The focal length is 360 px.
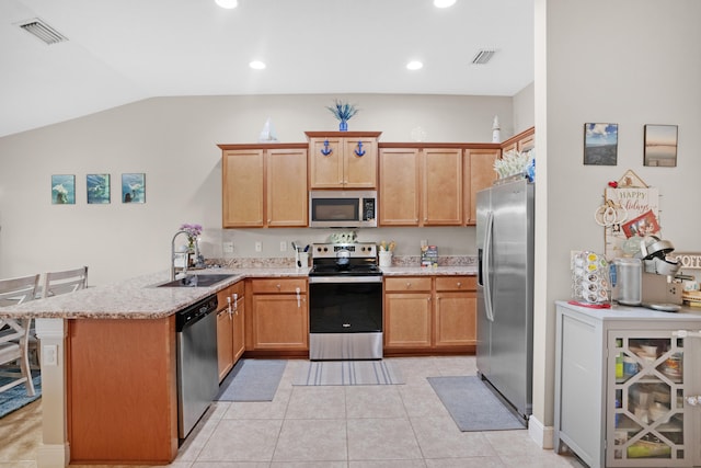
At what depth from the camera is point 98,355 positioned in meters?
2.03

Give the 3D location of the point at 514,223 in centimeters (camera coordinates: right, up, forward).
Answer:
(114, 8, 250)

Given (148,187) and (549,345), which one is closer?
(549,345)

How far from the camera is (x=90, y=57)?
3391 millimetres

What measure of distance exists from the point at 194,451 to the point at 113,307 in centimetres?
99

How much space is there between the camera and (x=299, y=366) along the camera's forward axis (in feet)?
11.6

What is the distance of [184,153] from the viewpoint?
436cm

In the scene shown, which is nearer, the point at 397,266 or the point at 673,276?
the point at 673,276

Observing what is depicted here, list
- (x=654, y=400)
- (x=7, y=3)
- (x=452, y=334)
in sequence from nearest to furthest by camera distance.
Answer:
(x=654, y=400) → (x=7, y=3) → (x=452, y=334)

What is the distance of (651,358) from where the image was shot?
185 cm

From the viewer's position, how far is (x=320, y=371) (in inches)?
135

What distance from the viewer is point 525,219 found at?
7.70 feet

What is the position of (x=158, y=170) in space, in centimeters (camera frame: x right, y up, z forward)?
(-235, 78, 437)

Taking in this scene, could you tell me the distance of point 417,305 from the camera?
146 inches

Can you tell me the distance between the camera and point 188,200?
14.3ft

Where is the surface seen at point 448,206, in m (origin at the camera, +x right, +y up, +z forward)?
(1.12, 0.31, 4.09)

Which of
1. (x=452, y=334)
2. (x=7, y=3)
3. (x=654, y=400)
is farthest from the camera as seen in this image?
(x=452, y=334)

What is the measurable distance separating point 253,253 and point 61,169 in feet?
8.46

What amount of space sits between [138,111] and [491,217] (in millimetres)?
4230

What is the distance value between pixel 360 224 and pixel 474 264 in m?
1.52

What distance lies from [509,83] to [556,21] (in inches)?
81.4

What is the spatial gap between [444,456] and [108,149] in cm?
479

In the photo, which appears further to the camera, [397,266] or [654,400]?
[397,266]
